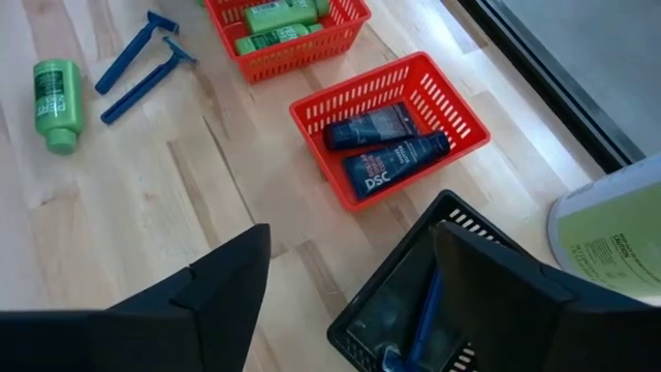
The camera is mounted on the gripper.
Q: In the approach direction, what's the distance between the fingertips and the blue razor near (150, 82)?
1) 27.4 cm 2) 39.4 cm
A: 1
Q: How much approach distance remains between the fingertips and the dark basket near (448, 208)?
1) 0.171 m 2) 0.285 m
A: 1
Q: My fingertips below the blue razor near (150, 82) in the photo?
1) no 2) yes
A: 2
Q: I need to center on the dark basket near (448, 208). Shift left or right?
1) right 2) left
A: 1
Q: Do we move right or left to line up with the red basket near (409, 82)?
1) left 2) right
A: 2
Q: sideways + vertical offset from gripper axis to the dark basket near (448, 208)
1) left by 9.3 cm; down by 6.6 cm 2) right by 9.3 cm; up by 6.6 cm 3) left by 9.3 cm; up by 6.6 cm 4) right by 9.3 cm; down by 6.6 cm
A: 4
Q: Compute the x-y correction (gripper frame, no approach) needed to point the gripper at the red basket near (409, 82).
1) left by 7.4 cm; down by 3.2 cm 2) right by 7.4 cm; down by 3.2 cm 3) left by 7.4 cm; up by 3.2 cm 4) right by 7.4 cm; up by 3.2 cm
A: 4
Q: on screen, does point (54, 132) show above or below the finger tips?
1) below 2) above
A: 2
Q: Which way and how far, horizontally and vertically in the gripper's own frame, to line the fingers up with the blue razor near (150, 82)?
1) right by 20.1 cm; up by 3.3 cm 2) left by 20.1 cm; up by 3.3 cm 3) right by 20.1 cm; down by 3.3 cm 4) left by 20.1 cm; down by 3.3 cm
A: 2
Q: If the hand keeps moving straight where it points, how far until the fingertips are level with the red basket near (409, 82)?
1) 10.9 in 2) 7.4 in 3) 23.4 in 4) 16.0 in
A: 1
